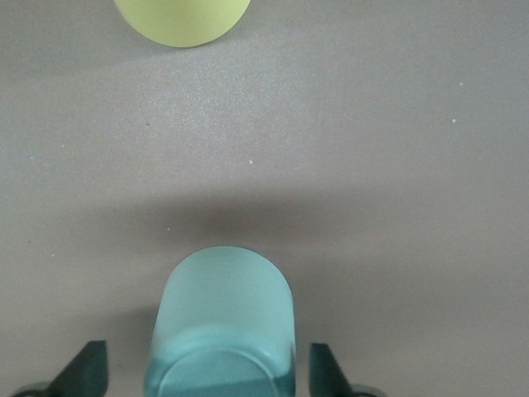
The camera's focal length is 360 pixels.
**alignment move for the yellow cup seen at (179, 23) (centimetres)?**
left: 1.4 centimetres / up: 14.8 centimetres

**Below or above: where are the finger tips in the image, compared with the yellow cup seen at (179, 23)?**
below

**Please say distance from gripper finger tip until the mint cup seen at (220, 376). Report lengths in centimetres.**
about 4.3 centimetres

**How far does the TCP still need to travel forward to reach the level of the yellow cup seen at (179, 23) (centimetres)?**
about 1.2 centimetres

